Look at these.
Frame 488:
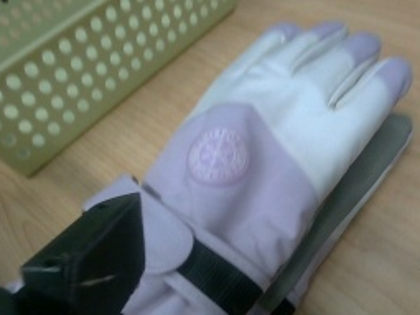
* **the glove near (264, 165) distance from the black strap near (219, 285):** 2.3 inches
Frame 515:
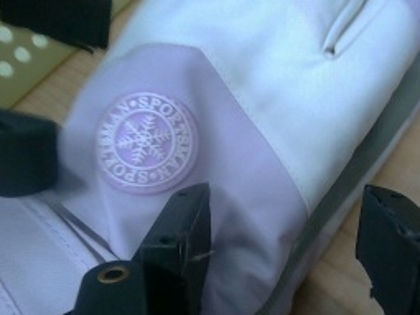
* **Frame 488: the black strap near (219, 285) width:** 0.6 inches
